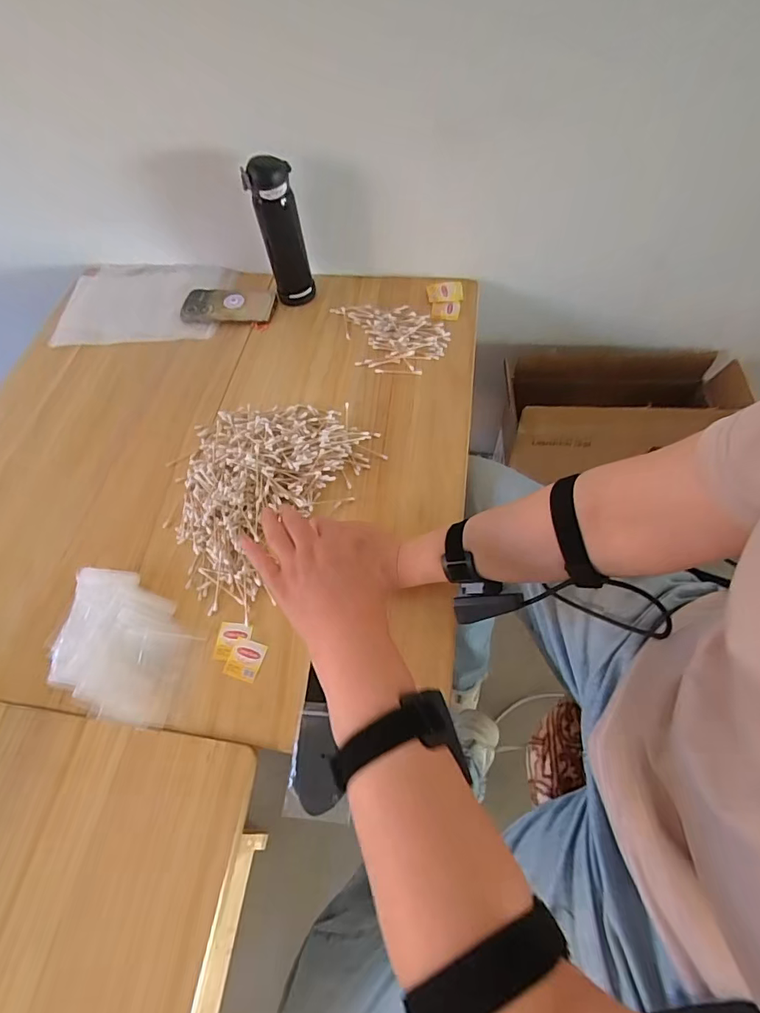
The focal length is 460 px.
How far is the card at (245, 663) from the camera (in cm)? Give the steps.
Edges: (252, 639), (236, 679)
Physical size ≈ 4.9 cm
Size in pixels = √((252 - 236)² + (679 - 639)²) = 43 px
Distance from the camera = focal length × physical size / size in pixels = 460 × 4.9 / 43 = 52.4 cm
